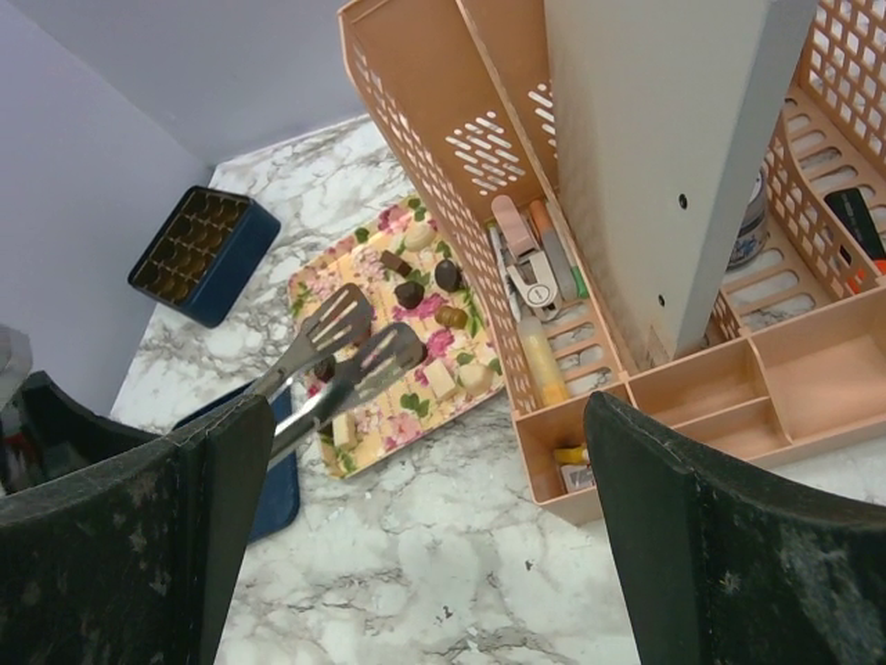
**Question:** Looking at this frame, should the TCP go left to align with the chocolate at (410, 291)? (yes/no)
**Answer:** yes

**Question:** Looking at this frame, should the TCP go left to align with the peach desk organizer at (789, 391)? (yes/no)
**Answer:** no

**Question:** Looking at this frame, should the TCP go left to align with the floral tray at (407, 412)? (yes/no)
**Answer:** yes

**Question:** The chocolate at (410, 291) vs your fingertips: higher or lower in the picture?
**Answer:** higher

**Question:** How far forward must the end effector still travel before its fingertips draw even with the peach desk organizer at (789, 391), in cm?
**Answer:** roughly 13.1cm

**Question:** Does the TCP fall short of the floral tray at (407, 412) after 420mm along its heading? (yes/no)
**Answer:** no

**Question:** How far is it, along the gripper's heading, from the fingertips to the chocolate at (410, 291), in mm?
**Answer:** roughly 331mm

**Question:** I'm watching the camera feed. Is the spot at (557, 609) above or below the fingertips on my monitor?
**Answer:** below

